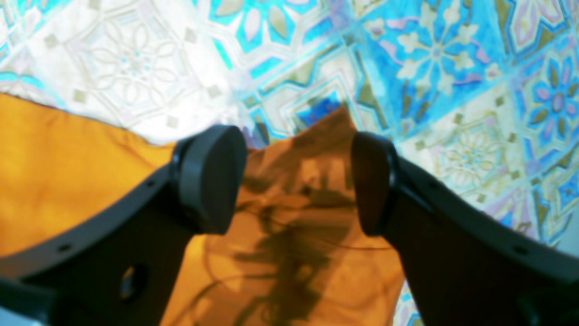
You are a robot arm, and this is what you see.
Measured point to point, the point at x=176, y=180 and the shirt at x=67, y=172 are 13.1 cm apart.
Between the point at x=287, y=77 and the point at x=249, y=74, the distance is 2.5 cm.
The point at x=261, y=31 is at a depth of 15.6 cm.
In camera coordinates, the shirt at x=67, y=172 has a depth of 15.6 cm.
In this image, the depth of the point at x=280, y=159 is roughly 17.2 cm.
